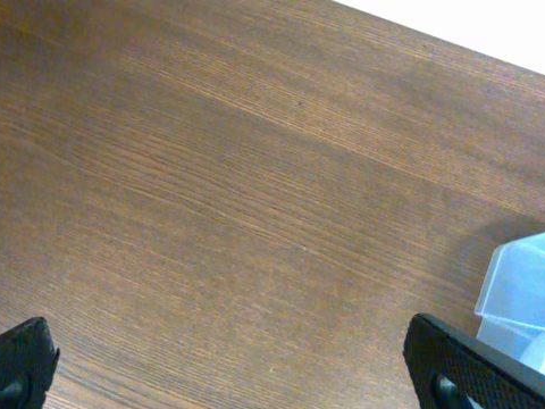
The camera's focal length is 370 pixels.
the container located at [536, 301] side relative to gripper (left/right): right
remaining stroke from fingertips to the container: 16.9 centimetres
